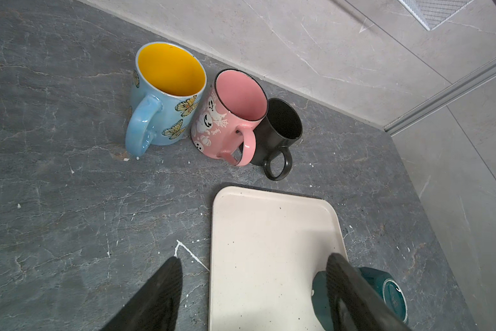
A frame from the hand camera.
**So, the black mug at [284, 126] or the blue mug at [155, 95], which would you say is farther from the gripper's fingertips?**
the black mug

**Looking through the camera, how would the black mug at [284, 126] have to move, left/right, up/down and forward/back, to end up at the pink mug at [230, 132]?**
left: 0.090 m, down: 0.018 m, back: 0.102 m

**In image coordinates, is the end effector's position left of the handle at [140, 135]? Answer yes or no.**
no

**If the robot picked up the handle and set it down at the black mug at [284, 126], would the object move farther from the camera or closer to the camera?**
farther

